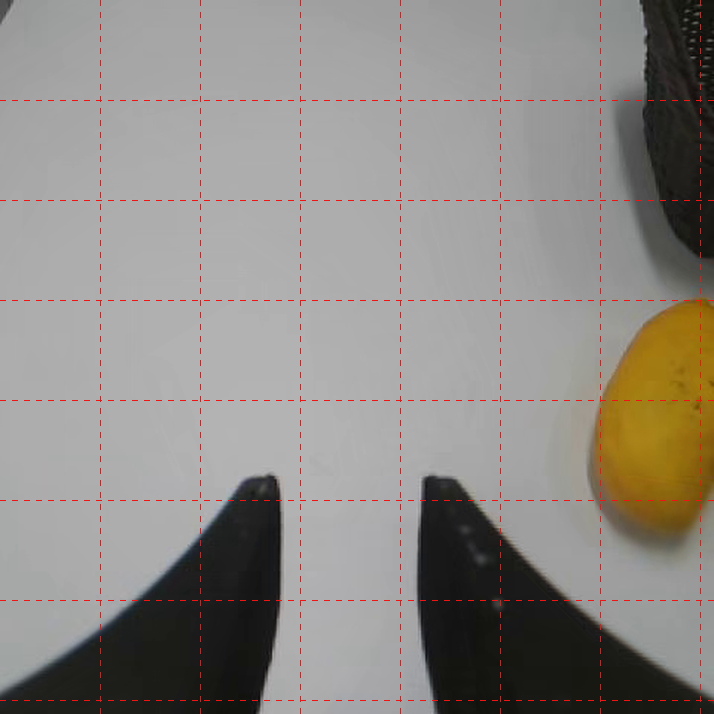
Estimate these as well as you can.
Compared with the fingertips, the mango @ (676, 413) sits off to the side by 14.7 cm right.
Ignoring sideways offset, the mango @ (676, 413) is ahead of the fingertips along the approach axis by 19.2 cm.
